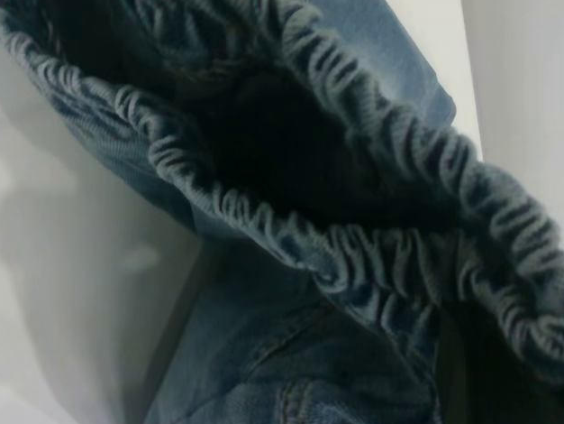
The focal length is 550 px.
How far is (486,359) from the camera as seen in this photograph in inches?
3.82

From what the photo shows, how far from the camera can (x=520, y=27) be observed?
0.591 meters

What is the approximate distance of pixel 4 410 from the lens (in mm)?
246

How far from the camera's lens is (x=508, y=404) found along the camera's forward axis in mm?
83

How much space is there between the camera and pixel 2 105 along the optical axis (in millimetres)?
217

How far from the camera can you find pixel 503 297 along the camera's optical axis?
11.2 cm

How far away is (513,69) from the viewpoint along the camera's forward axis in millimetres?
637

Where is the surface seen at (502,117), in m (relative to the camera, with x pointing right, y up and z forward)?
(0.279, 0.119, 0.702)

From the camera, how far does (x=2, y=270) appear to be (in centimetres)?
23.3

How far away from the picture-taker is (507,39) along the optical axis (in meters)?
0.608
